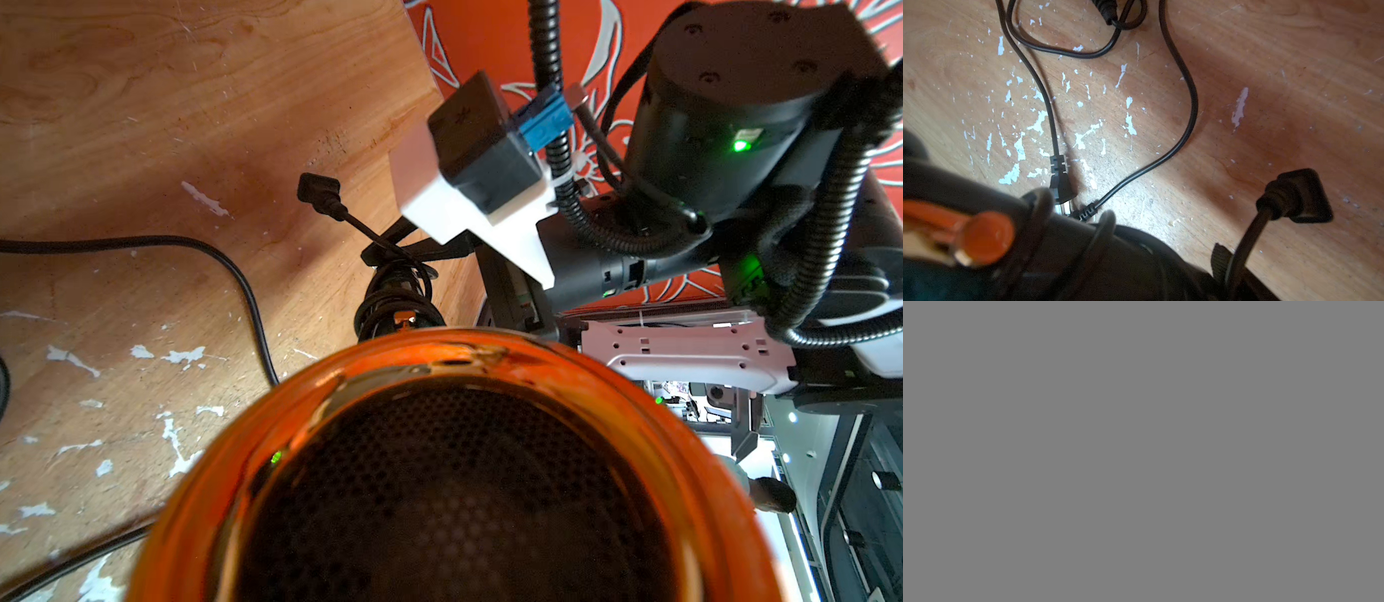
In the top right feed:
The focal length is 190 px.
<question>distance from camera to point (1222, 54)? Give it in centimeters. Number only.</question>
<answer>15.1</answer>
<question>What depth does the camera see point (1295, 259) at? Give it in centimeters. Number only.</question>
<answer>14.8</answer>
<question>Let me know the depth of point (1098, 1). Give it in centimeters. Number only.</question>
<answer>14.6</answer>
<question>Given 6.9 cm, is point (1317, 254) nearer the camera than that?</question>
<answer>No.</answer>
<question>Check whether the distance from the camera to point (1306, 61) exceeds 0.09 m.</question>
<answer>Yes.</answer>
